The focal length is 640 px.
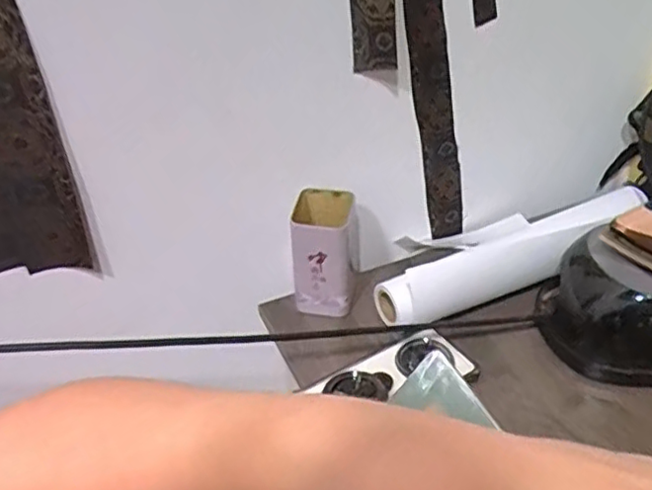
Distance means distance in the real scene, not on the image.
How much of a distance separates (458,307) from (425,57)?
257 millimetres

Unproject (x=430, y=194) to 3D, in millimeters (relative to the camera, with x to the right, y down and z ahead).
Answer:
(122, -60, 750)

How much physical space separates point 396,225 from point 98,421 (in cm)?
54.5

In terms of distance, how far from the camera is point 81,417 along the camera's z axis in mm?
250

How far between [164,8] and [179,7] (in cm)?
2.6

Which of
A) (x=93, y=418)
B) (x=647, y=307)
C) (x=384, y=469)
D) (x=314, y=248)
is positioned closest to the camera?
(x=384, y=469)

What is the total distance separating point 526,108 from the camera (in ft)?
2.417

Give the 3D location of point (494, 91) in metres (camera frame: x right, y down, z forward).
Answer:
(0.185, -0.169, 0.703)

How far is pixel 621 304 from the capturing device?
1.880 ft

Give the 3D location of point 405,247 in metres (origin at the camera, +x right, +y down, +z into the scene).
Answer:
(0.096, 0.003, 0.768)

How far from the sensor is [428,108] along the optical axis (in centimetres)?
68.8

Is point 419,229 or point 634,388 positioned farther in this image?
point 419,229

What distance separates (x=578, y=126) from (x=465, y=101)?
0.181 m

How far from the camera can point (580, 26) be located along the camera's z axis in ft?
2.307

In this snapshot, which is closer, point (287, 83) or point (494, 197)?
point (287, 83)

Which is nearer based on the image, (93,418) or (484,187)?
(93,418)

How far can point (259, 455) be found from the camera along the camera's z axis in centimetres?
16.7

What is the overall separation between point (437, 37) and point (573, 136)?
25.4 cm

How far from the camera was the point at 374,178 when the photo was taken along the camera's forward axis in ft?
2.370

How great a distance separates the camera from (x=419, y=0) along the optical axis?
2.000ft

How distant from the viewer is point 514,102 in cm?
72.4

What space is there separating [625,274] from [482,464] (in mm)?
477

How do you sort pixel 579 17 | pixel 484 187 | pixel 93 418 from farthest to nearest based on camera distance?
pixel 484 187
pixel 579 17
pixel 93 418
